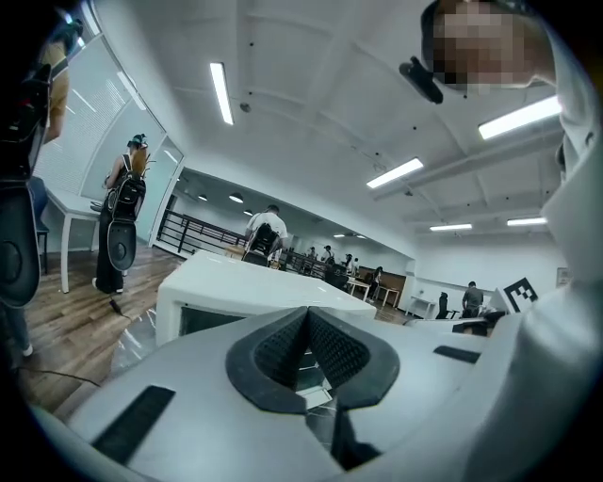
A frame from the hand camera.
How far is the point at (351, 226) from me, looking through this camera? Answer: About 3.96 m
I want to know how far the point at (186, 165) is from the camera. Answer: About 2.63 m
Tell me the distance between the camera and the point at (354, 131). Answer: About 2.41 m
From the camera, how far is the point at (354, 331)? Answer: About 0.07 m
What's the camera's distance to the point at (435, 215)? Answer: About 3.56 m
